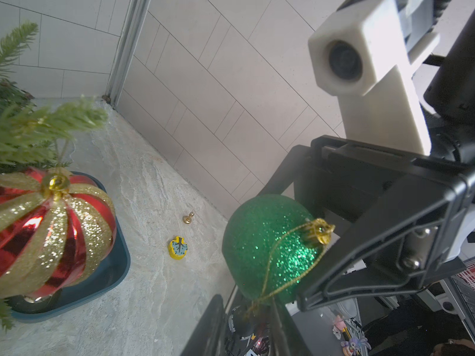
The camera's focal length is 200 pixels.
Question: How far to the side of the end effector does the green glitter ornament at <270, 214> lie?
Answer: 1.1 centimeters right to line up with the green glitter ornament at <270, 214>.

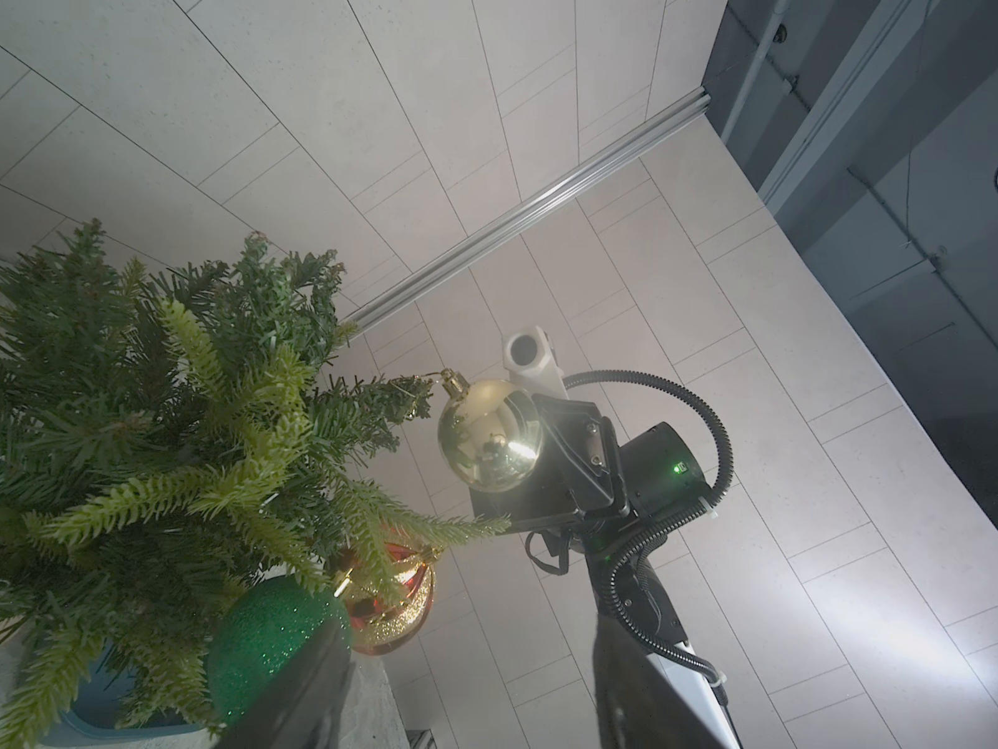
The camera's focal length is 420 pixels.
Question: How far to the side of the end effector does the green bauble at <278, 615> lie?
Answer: 7.4 centimeters left to line up with the green bauble at <278, 615>.

